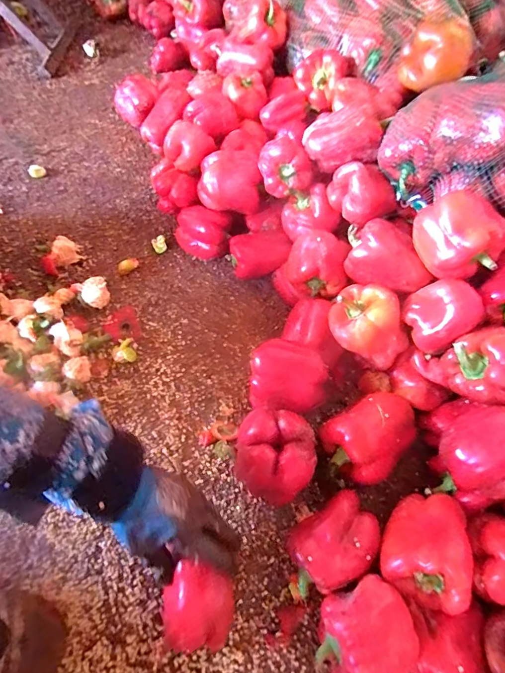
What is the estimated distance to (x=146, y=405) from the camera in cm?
59.3

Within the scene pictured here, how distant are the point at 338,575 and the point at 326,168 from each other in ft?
1.835

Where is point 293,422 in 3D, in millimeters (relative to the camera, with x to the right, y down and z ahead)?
(51, 107, 488)

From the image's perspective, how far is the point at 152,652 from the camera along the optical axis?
448mm

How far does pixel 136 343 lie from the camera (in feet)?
2.103

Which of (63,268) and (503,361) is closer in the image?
(503,361)

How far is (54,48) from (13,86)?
0.178m

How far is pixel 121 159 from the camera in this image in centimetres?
87.2

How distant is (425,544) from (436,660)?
0.114 m

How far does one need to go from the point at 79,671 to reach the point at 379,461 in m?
0.421

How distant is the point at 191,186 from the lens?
698 millimetres

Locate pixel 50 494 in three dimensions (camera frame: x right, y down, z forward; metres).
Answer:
(-0.188, 0.147, 0.366)

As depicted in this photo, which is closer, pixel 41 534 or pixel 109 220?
pixel 41 534

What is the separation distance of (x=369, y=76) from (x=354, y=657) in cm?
87.8

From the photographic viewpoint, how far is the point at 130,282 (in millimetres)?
705

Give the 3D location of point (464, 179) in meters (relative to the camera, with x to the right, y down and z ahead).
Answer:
(0.284, -0.210, 0.525)

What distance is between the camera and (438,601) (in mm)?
434

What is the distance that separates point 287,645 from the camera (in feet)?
1.506

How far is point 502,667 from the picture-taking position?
40.6 centimetres

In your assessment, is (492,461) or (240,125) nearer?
(492,461)

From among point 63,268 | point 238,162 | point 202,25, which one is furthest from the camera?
point 202,25

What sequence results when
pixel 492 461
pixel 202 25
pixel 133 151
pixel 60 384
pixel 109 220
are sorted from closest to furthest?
1. pixel 492 461
2. pixel 60 384
3. pixel 109 220
4. pixel 133 151
5. pixel 202 25

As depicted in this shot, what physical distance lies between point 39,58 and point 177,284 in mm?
804
